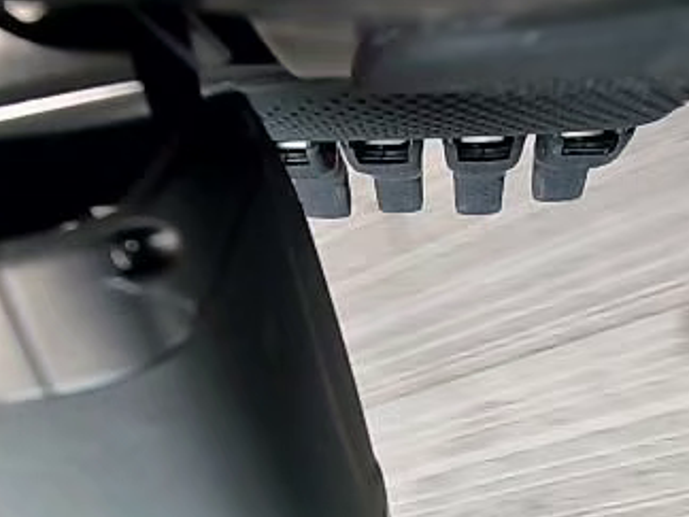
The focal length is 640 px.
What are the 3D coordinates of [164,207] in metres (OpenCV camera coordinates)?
(-0.013, -0.004, 0.051)

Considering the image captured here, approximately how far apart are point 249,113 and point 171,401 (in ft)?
0.099

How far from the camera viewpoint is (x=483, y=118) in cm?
8.7

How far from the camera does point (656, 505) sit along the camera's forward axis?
0.562 m

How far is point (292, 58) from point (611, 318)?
22.31 inches

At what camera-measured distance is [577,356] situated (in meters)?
0.590

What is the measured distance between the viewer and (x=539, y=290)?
604 millimetres

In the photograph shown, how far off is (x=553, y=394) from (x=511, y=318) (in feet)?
0.284

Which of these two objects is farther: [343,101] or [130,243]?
[343,101]

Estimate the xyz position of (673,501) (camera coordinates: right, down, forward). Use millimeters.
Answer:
(307, 227, 555)

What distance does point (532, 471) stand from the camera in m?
0.622

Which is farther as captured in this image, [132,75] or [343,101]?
[343,101]

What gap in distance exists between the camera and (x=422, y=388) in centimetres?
67.8

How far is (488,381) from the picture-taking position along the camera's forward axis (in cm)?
63.9

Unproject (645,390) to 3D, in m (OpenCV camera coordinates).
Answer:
(0.277, 0.121, 0.560)

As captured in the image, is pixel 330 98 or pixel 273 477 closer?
pixel 273 477

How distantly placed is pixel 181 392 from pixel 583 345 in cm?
59.0

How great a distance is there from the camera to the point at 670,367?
1.791 feet

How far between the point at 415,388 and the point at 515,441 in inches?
4.74

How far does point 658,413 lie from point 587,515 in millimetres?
129

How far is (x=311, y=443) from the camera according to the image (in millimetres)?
63
